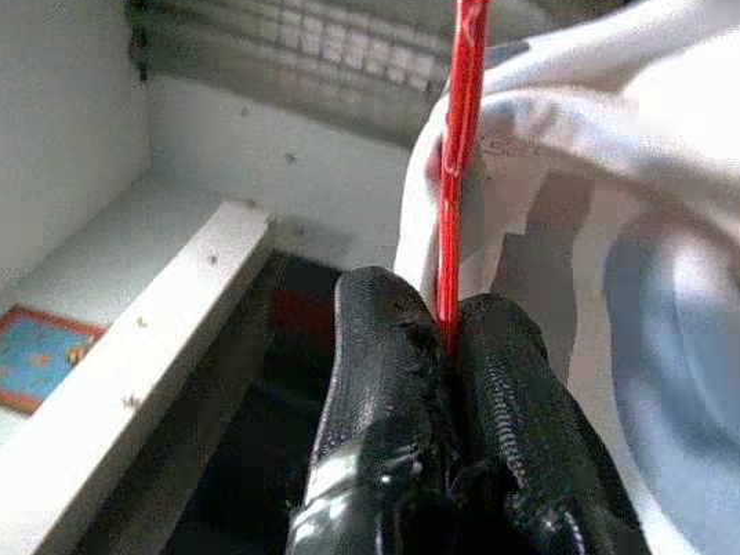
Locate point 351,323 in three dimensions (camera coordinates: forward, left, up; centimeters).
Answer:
(7.9, 0.2, -0.7)

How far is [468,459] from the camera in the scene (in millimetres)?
64

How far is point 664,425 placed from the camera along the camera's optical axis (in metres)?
0.118

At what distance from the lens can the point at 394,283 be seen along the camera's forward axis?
0.286 feet

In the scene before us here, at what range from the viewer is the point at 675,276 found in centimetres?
11.9

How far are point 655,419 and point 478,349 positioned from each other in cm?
7.0

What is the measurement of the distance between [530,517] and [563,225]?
0.084m

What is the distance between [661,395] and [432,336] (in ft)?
0.245

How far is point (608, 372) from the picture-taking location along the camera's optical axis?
0.133m

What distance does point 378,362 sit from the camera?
0.223ft

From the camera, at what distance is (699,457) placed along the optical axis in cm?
11.3

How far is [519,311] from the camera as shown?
0.285 ft

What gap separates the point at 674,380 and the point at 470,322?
0.065 metres

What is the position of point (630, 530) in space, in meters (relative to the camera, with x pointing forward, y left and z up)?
(0.055, -0.026, -0.026)

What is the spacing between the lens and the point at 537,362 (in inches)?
2.79

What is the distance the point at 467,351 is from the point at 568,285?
0.222 ft

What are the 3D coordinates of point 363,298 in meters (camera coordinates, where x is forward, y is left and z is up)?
(0.083, 0.001, -0.003)
